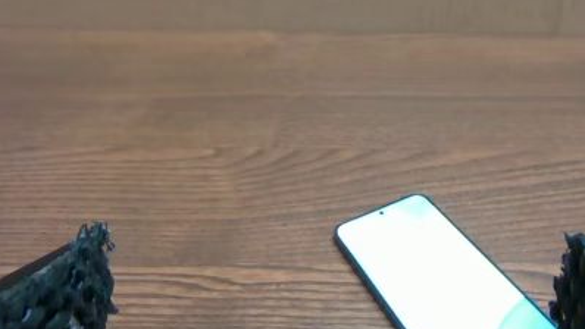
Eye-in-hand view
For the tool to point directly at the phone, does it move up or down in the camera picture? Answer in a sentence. The answer is down.
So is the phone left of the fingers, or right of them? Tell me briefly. Easy: right.
